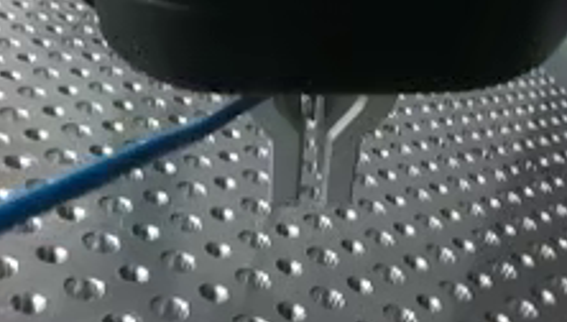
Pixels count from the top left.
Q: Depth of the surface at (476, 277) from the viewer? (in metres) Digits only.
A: 0.240
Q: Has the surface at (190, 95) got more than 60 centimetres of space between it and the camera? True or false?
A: false
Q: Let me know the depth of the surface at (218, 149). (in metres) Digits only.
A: 0.265
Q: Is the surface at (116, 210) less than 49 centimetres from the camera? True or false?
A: true
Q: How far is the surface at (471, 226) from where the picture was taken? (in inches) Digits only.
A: 10.6
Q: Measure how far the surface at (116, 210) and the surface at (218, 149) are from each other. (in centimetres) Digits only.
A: 5.7
